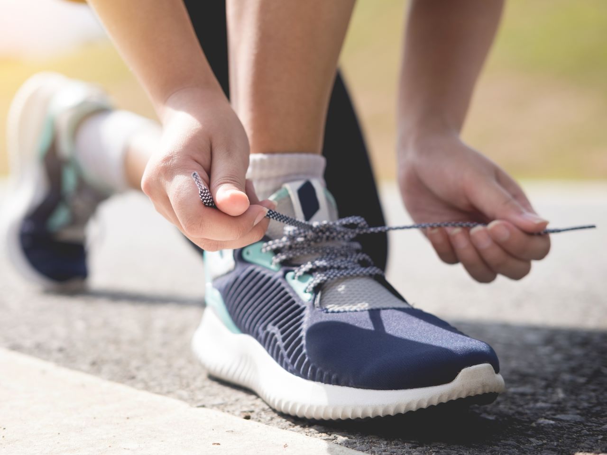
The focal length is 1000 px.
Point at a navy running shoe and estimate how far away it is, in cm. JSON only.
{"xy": [328, 326], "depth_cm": 69.4}
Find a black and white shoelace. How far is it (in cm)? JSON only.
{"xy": [337, 242], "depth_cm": 76.4}
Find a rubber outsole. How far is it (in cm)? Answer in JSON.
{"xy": [320, 395], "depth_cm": 67.0}
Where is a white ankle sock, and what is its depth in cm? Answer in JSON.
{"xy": [107, 147], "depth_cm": 109.6}
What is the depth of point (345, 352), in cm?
67.4
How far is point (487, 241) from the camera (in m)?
0.809
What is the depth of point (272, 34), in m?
0.735
